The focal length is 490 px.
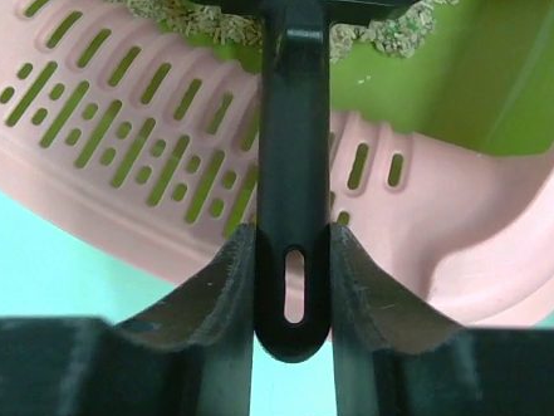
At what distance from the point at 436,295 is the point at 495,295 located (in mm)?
17

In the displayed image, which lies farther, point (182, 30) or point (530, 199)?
point (182, 30)

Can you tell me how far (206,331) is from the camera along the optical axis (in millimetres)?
77

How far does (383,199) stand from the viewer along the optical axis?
153mm

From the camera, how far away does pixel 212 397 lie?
0.226ft

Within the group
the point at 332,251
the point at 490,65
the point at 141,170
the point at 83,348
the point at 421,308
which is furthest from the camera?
the point at 490,65

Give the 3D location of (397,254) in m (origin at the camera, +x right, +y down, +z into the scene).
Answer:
(0.037, 0.014, 0.149)

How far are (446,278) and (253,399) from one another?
0.482 ft

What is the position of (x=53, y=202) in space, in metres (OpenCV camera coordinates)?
(-0.072, -0.002, 0.160)

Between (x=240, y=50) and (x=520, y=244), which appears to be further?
(x=240, y=50)

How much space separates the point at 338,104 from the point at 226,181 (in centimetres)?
10.0

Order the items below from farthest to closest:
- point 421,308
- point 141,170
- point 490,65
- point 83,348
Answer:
1. point 490,65
2. point 141,170
3. point 421,308
4. point 83,348

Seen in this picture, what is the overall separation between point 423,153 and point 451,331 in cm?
9.5

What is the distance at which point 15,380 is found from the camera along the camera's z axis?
0.111ft

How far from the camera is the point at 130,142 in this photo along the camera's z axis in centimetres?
15.7

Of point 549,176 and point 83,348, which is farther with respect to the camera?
point 549,176

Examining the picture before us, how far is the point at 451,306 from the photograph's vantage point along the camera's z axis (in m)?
0.143

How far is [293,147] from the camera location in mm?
144

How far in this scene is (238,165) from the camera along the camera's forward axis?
15.7 cm

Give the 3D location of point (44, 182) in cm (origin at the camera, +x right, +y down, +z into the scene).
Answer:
(-7.4, -0.8, 15.8)

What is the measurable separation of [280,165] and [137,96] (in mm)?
54

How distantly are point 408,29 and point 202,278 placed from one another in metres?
0.168

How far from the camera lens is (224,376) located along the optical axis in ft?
0.258
